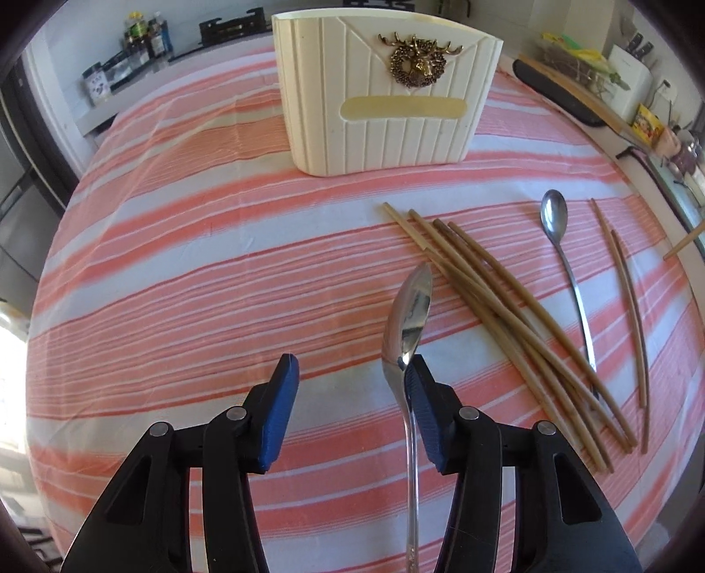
Input: Find which of the surface at (193, 325) and the surface at (229, 246) lies farther from the camera.
Output: the surface at (229, 246)
Input: What is the distance between the camera and the surface at (547, 140)?
Output: 253 millimetres
Input: Which has the larger depth value, the surface at (404, 92) or the surface at (388, 446)?
Output: the surface at (404, 92)
